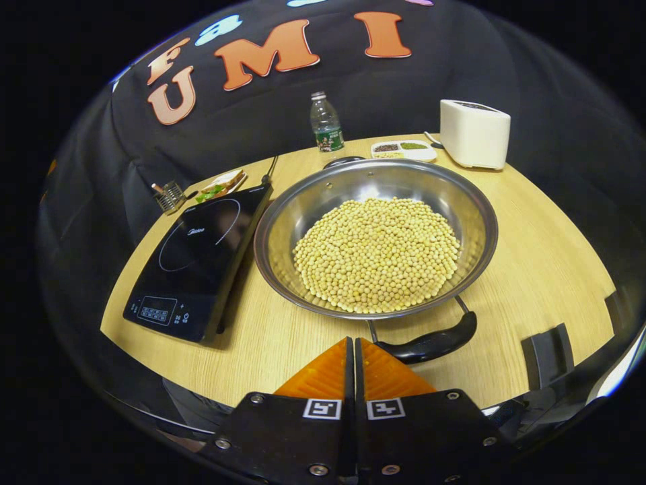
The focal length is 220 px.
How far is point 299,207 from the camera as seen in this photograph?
28.1cm

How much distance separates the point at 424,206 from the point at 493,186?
0.689 feet

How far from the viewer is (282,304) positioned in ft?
0.802

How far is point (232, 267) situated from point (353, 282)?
0.150 meters

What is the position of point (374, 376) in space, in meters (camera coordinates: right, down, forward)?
(0.024, 0.078, 0.088)

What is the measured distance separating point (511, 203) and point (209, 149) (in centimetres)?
102.2

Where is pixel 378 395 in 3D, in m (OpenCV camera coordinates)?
(0.022, 0.078, 0.071)

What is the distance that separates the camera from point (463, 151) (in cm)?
33.7

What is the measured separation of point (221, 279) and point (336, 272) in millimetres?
137

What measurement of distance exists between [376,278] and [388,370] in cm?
12.7

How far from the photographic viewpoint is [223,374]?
0.603 ft

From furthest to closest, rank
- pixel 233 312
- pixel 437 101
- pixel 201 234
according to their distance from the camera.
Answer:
pixel 437 101 > pixel 201 234 > pixel 233 312

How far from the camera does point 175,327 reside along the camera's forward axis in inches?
7.41

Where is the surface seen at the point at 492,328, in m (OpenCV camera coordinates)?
(0.161, 0.095, 0.144)

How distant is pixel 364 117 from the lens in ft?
2.089

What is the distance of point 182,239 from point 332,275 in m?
0.293

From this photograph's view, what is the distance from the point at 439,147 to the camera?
47.9 cm

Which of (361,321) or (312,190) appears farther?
(312,190)

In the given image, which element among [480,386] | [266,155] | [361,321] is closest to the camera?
[480,386]

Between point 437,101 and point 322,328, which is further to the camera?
point 437,101

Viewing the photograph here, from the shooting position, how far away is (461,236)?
0.203 meters

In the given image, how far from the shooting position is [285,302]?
0.246 meters

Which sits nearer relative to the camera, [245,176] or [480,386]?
[480,386]
